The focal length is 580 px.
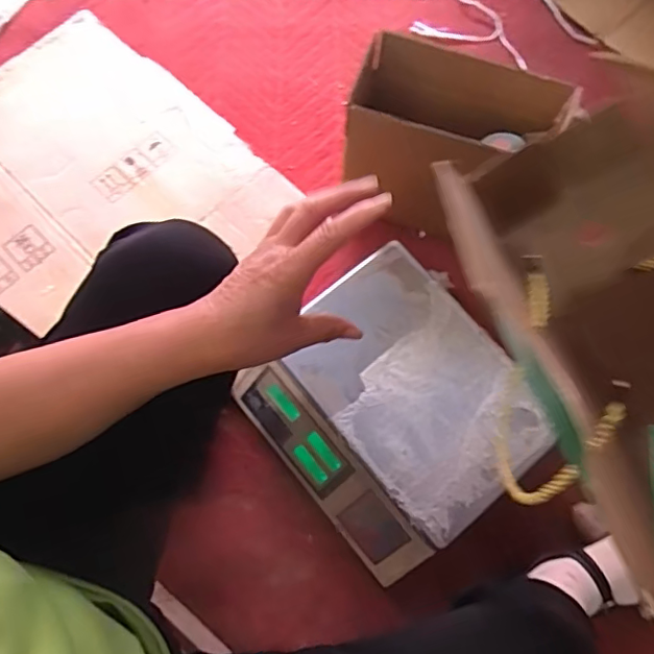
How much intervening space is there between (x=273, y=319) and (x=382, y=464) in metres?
0.389

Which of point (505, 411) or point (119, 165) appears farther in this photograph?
point (119, 165)

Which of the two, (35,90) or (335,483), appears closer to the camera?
(335,483)

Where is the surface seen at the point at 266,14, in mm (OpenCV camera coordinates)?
(-111, -575, 1064)

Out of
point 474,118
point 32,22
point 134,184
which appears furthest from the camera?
point 32,22

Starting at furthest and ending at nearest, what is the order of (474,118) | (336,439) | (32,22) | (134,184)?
(32,22) > (134,184) > (474,118) > (336,439)

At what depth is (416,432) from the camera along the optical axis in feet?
2.357

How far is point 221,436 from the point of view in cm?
82.7

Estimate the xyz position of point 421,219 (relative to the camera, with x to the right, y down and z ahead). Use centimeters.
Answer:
(14.8, -16.8, 90.5)

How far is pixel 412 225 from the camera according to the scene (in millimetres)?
917

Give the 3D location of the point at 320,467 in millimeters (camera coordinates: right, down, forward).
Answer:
(-8, 184, 757)

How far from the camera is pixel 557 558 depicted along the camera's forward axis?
68.3 centimetres

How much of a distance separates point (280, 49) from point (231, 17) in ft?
0.404

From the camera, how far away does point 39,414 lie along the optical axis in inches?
14.54

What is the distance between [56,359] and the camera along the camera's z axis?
373 mm

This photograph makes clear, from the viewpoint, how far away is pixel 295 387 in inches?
29.64

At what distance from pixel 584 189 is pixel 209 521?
1.971 ft

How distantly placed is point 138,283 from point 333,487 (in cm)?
40.5

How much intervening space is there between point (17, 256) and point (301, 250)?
706 millimetres

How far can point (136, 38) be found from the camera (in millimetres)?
1049

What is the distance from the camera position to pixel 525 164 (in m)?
0.454

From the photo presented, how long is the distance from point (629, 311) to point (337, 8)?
2.738 ft
